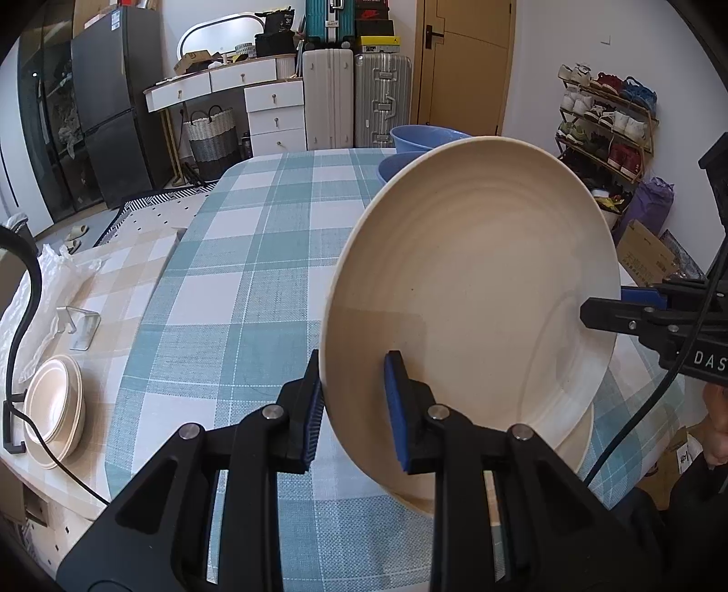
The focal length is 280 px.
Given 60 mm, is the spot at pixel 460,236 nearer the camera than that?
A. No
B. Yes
A
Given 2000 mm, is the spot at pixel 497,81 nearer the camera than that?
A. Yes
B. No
B
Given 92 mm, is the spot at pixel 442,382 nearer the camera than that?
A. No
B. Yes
A
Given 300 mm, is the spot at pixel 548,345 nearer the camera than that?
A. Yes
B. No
A
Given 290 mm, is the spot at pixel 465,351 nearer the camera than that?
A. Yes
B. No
A
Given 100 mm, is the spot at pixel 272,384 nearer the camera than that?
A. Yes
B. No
B
